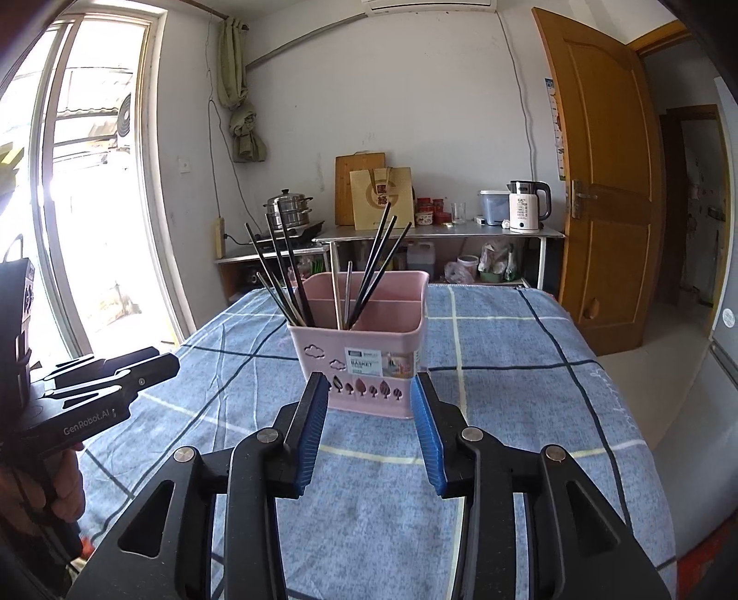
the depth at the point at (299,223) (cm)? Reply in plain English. Looking through the camera, the point at (299,223) is about 148 centimeters away.
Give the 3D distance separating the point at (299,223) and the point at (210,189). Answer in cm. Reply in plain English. The straight-line distance between the point at (299,223) and the point at (210,189) is 59 centimeters.
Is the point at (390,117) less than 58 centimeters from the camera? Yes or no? no
